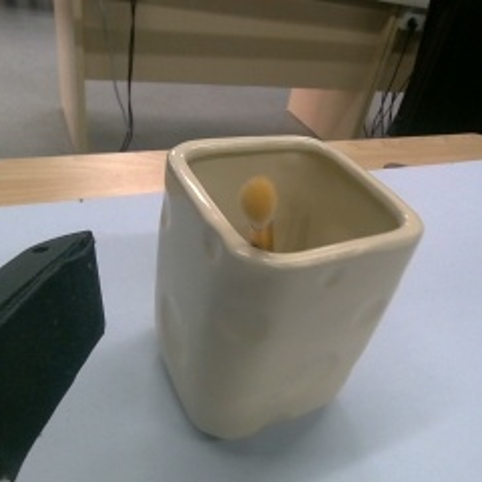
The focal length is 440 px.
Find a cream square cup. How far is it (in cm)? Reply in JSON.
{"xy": [270, 316], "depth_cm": 14.0}
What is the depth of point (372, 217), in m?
0.182
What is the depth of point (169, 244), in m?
0.171
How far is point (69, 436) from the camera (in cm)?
18.4
